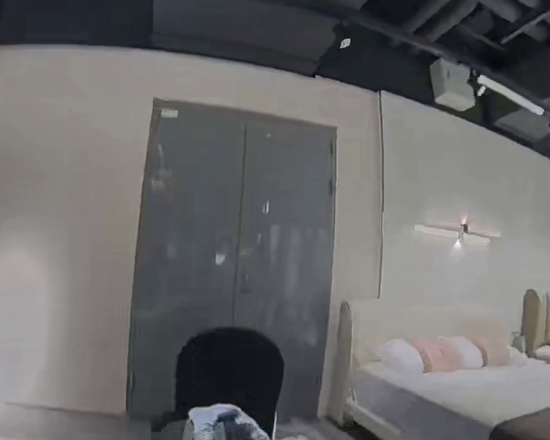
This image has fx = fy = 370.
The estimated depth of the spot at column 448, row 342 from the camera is 2482 mm.
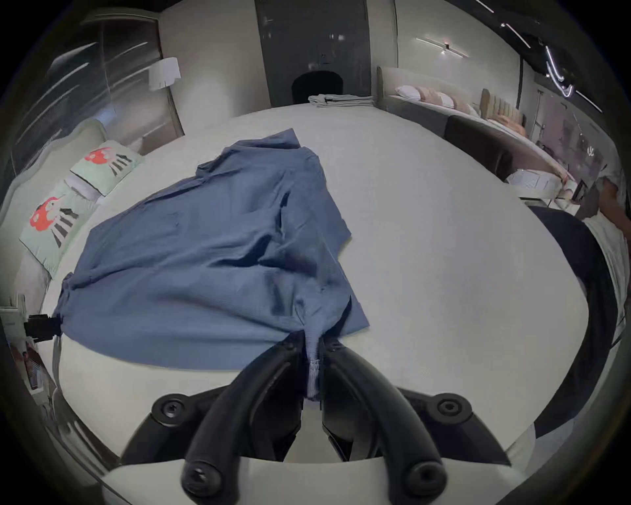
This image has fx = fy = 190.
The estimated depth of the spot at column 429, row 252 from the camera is 157 mm.
